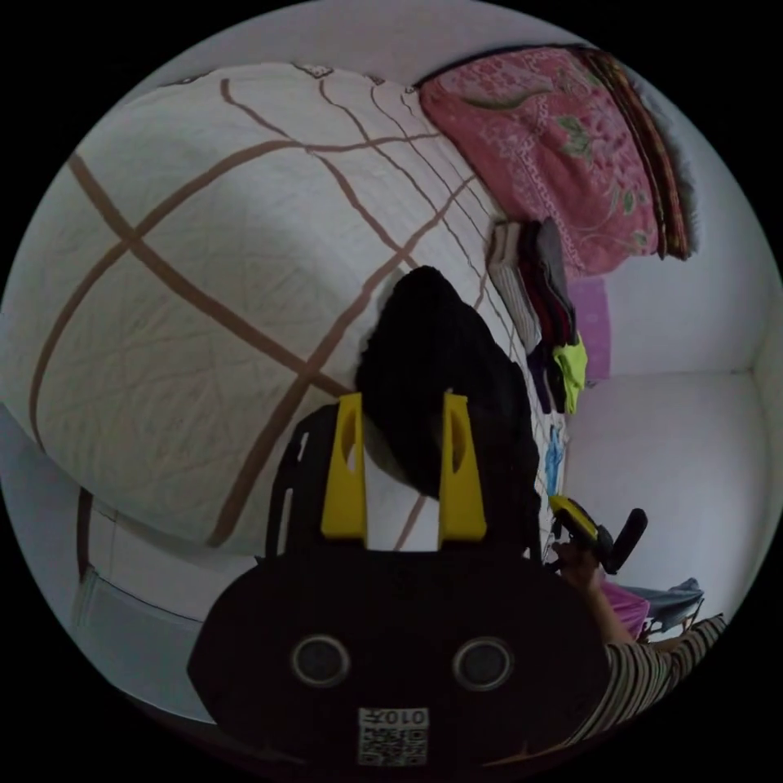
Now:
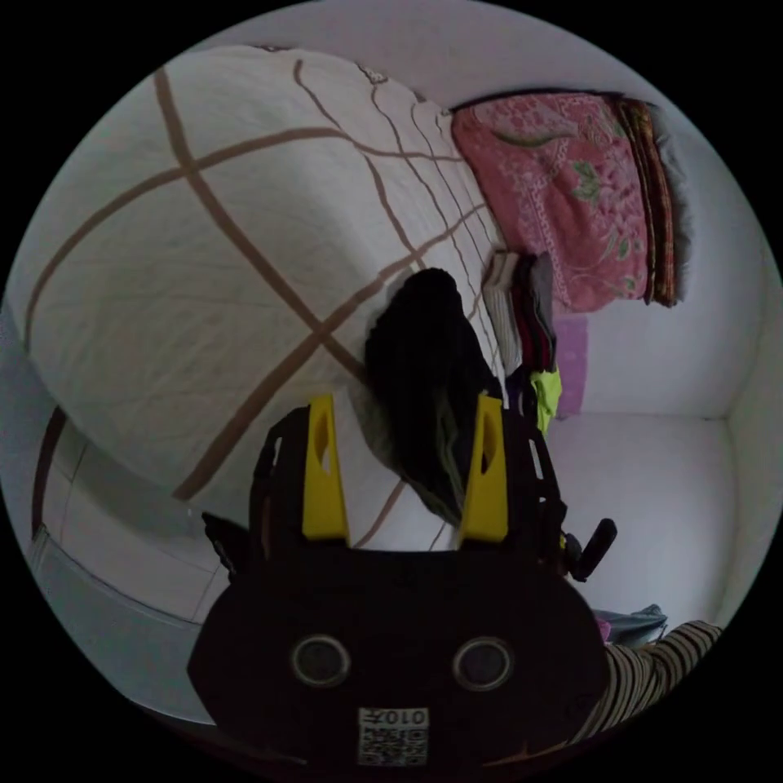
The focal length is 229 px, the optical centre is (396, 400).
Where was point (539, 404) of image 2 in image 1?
[565, 379]
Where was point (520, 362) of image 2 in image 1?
[540, 338]
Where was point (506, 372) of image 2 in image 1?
[527, 350]
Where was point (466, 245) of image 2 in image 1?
[462, 225]
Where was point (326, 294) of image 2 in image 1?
[306, 328]
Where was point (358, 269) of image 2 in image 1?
[337, 289]
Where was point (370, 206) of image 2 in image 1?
[340, 213]
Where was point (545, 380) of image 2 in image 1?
[568, 353]
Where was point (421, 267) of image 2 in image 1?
[411, 265]
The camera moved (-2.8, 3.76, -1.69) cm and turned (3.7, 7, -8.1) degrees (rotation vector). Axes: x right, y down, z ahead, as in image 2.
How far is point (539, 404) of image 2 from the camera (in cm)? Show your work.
Match in image 1: (565, 379)
Lens distortion: too large to triangulate
Depth by eye ≈ 80.2 cm
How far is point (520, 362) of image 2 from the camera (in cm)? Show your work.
Match in image 1: (540, 338)
Lens distortion: too large to triangulate
Depth by eye ≈ 73.3 cm
